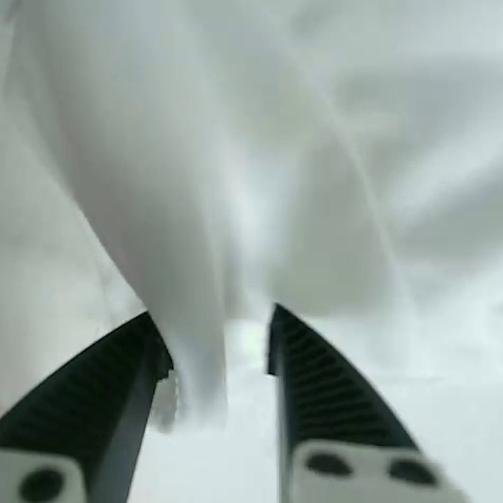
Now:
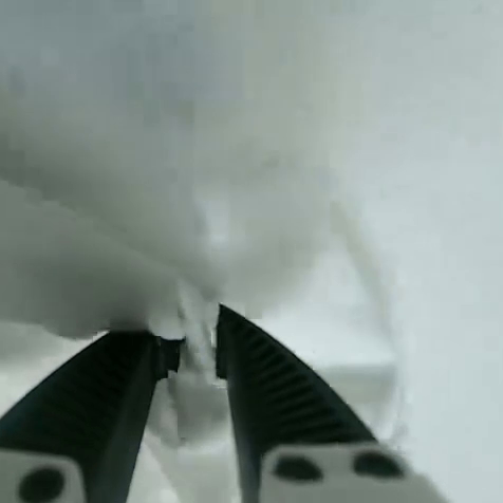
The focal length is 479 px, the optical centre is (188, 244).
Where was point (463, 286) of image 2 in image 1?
out of view
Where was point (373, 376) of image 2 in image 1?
out of view
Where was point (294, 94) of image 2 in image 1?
out of view
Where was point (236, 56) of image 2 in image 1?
out of view
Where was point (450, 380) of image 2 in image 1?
out of view
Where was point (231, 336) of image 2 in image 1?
on the gripper
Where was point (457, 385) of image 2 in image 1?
out of view
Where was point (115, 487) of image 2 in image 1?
on the gripper
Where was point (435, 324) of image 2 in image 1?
out of view
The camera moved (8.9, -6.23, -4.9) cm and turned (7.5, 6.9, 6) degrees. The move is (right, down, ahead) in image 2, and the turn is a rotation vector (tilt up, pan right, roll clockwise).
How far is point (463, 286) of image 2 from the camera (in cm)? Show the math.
Same point in image 1: out of view, so can't triangulate
Depth by eye: about 14.9 cm
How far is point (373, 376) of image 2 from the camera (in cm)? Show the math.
Same point in image 1: out of view, so can't triangulate
Depth by eye: about 15.6 cm
